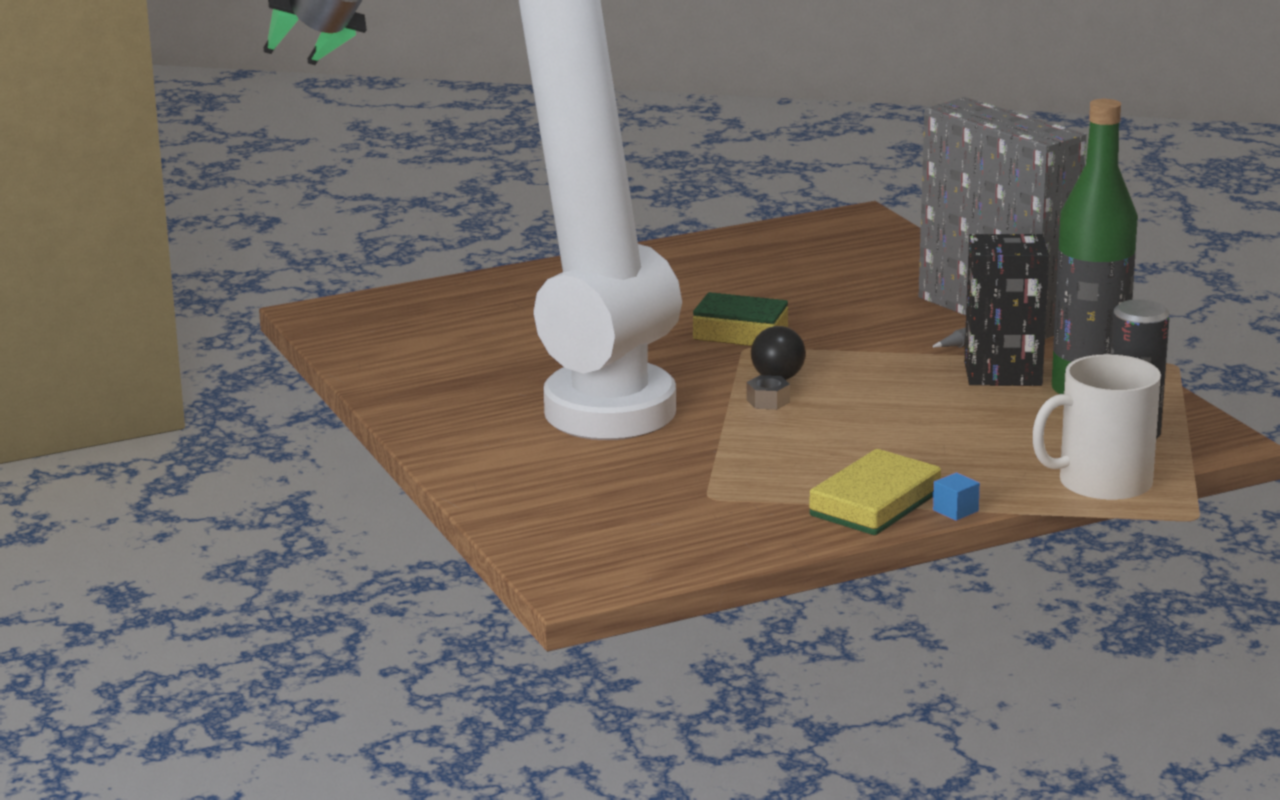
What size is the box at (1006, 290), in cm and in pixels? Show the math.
True size ≈ 15.4 cm
Edges: (1003, 385), (1009, 234)
Size in pixels = √((1009 − 1003)² + (385 − 234)²) = 151 px
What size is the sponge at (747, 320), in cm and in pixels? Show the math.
True size ≈ 10.0 cm
Edges: (694, 315), (787, 324)
Size in pixels = √((787 − 694)² + (324 − 315)²) = 93 px
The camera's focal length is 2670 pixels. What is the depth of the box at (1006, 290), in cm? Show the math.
Depth = focal length × true size ÷ size in pixels = 2670 × 15.4 ÷ 151 = 272.3 cm
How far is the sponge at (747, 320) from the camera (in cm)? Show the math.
Depth = focal length × true size ÷ size in pixels = 2670 × 10.0 ÷ 93 = 287.1 cm
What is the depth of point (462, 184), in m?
5.685
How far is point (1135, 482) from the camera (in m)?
2.479
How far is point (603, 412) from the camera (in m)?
2.603
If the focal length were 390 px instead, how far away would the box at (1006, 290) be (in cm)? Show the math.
Depth = focal length × true size ÷ size in pixels = 390 × 15.4 ÷ 151 = 39.8 cm
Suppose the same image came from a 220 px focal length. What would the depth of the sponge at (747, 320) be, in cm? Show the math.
Depth = focal length × true size ÷ size in pixels = 220 × 10.0 ÷ 93 = 23.7 cm
